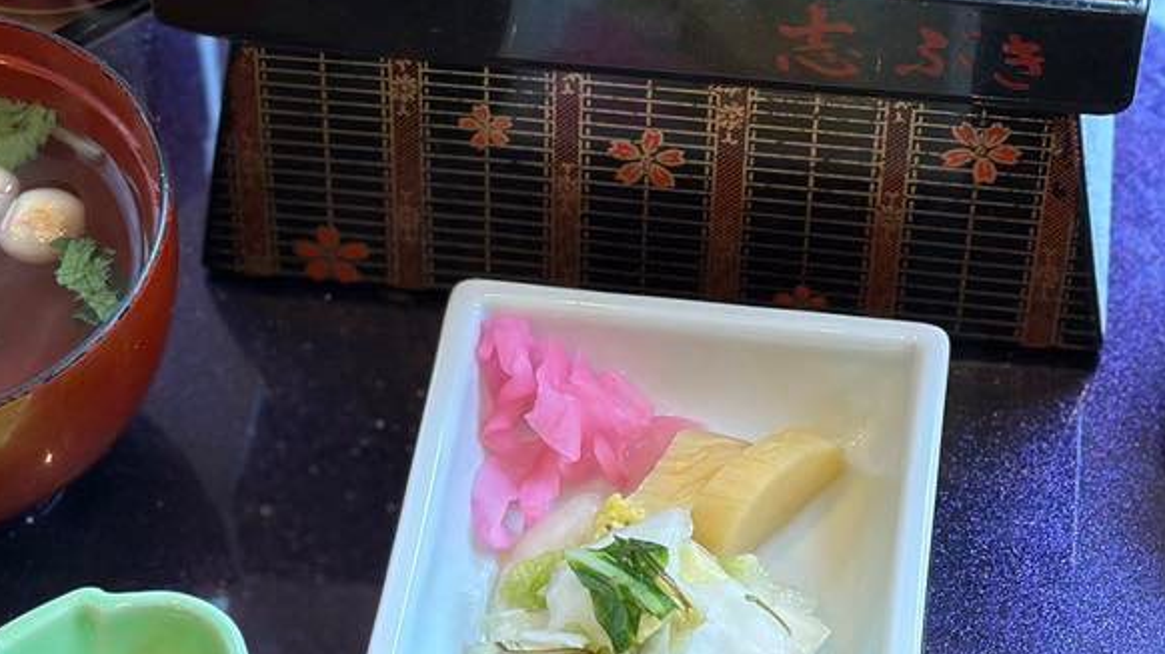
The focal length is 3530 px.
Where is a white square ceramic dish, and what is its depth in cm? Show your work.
Location: (809, 551)
Endpoints: (399, 537), (931, 499)
Size in the image = √((931 − 399)² + (537 − 499)²) = 533 px
Real size ≈ 9.4 cm
Depth = focal length × real size / size in the image = 3530 × 9.4 / 533 = 62.3 cm
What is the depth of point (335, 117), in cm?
64.2
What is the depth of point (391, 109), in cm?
63.8
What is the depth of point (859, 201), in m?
0.636
